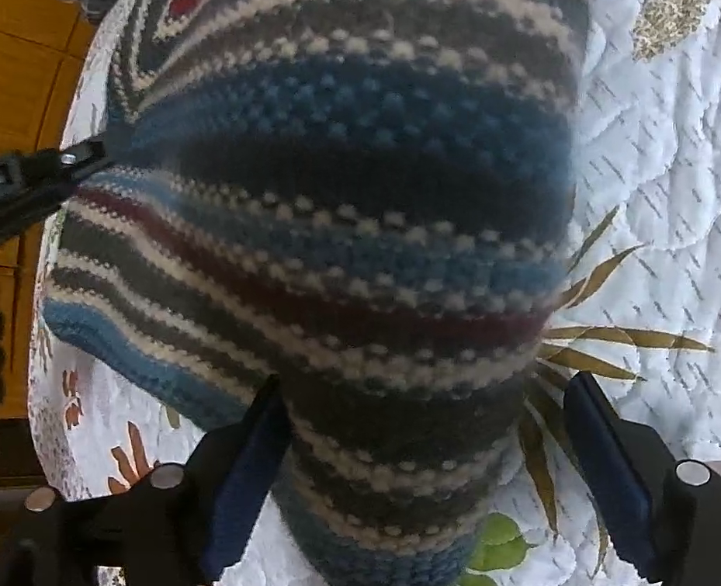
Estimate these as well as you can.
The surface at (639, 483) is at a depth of 71 mm.
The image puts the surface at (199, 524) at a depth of 76 mm.
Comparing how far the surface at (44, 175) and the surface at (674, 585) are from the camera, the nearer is the surface at (674, 585).
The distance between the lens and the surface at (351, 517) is 107 mm.
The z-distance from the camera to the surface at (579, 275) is 122 mm.
